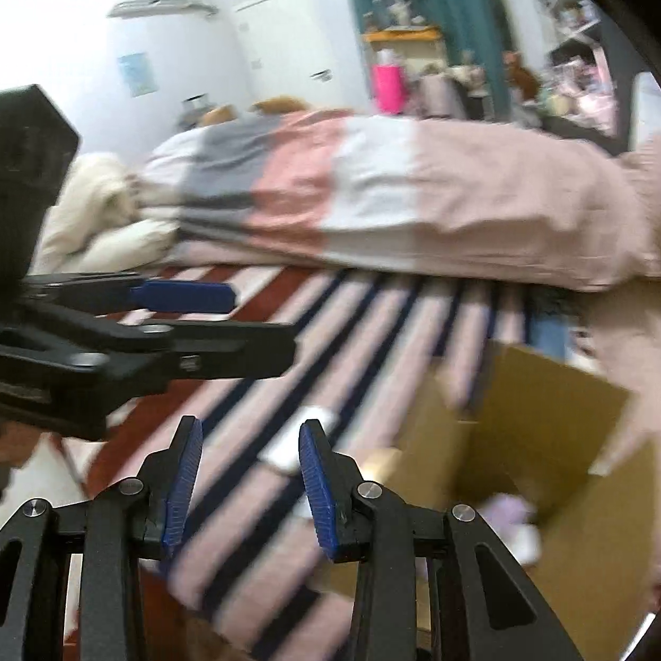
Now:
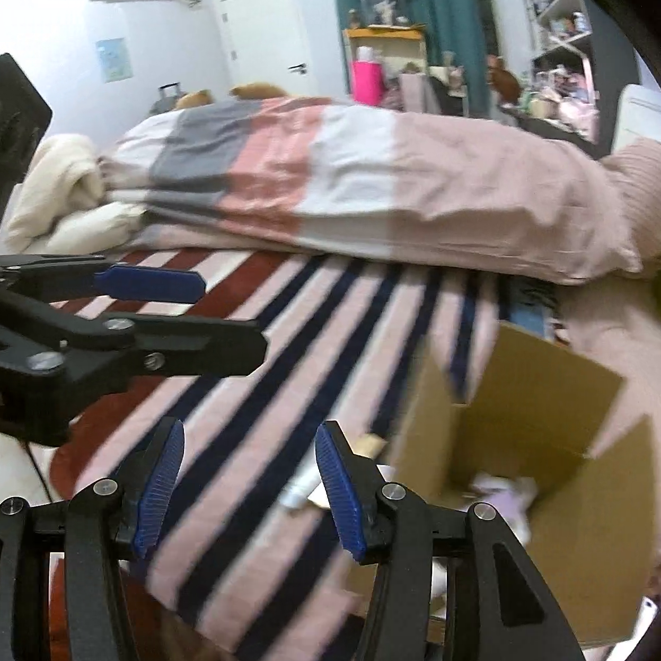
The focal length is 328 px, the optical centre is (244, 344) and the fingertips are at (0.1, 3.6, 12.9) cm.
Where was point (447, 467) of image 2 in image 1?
[453, 485]
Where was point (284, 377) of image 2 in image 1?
[307, 391]
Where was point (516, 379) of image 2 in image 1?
[520, 395]
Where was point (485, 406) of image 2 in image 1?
[491, 423]
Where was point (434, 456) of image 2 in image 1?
[438, 473]
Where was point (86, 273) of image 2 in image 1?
[122, 289]
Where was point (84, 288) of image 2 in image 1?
[122, 303]
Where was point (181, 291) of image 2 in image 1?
[214, 302]
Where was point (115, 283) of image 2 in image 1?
[151, 297]
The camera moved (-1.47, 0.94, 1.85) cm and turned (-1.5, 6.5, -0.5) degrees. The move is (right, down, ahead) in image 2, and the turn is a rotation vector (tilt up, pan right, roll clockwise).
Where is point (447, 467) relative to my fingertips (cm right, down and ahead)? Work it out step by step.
Same point in image 1: (453, 485)
Lens distortion: too large to triangulate
Depth ≈ 23.6 cm
Right of the camera ≈ 18.1 cm
Down from the camera ≈ 11.0 cm
Offset = (right, down, depth) - fingertips = (18.1, 11.0, 23.6) - (0.1, 3.6, 12.9) = (18.0, 7.4, 10.7) cm
Between the fingers? no
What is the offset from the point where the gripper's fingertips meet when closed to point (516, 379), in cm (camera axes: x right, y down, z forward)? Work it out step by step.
Same point in image 1: (520, 395)
Lens distortion: large, but it mostly cancels out here
With the camera's turn undone = (520, 395) rotated by (1.5, -6.5, 0.5) degrees = (461, 384)
Disparity in x = 461 - 516 = -55 px
Pixels from centre = 461 - 244 = 217 px
Depth = (focal length * move right - pixels from centre * move ahead) / disparity = (328 * (-1.47) - 217 * 1.85) / (-55) = (-482.16 - 401.45) / (-55) = -883.61 / (-55) = 16.1 cm
Right of the camera ≈ 18.1 cm
Down from the camera ≈ 2.4 cm
Offset = (right, down, depth) - fingertips = (18.1, 2.4, 16.1) - (0.1, 3.6, 12.9) = (18.0, -1.2, 3.2) cm
Between the fingers? no
